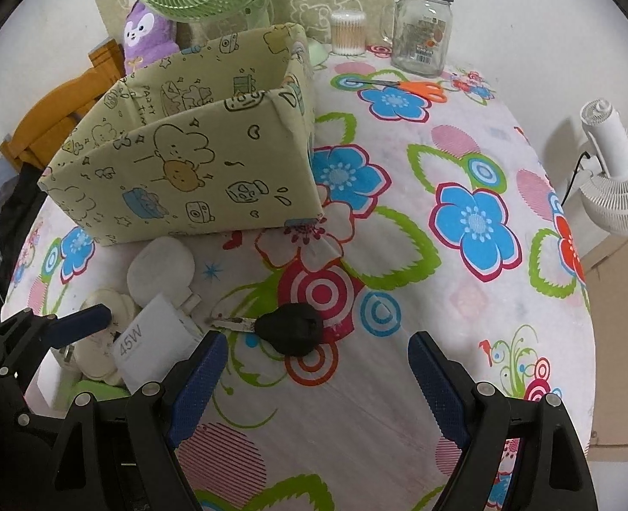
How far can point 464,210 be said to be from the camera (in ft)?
0.580

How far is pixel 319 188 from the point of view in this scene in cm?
19.5

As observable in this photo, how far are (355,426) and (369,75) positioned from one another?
376 mm

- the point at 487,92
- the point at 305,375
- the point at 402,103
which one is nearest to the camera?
the point at 305,375

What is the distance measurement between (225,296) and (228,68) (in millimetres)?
204

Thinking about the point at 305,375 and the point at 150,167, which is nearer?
the point at 150,167

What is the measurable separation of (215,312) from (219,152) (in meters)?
0.097

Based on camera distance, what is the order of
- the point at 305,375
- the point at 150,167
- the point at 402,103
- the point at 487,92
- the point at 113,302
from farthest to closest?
the point at 487,92 → the point at 402,103 → the point at 113,302 → the point at 305,375 → the point at 150,167

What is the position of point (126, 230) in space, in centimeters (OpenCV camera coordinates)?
(-14.4, -2.1, 16.5)

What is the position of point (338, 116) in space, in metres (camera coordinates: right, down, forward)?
(0.024, -0.140, 0.239)

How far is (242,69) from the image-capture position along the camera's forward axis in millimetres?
193

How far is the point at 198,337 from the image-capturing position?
13.8cm

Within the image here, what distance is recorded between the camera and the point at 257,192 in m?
0.140

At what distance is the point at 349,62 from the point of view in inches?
12.31

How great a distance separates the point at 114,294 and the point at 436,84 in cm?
43.1

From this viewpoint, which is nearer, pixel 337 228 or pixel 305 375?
pixel 305 375

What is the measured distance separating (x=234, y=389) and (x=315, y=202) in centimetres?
11.9

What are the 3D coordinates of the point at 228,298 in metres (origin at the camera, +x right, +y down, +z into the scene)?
(-0.054, 0.027, 0.160)

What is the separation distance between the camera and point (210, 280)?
0.166 meters

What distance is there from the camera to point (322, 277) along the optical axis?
161 mm

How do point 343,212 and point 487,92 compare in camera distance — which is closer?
point 343,212

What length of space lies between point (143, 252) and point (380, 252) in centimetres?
16.6

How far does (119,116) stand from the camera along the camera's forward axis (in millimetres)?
182
